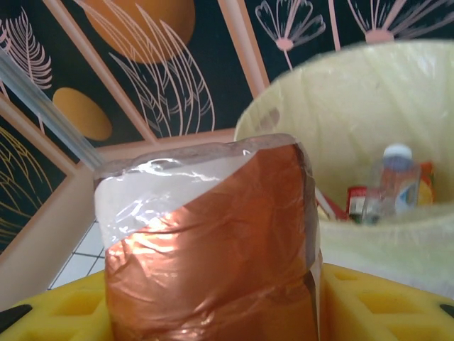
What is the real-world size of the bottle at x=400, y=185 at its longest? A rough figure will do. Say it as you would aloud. Nine centimetres.
